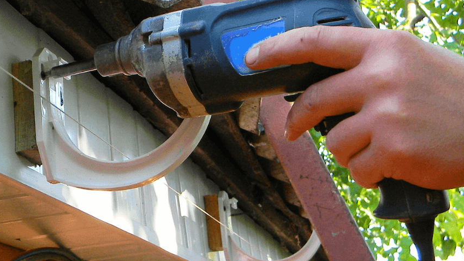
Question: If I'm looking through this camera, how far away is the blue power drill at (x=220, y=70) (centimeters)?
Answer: 64.2

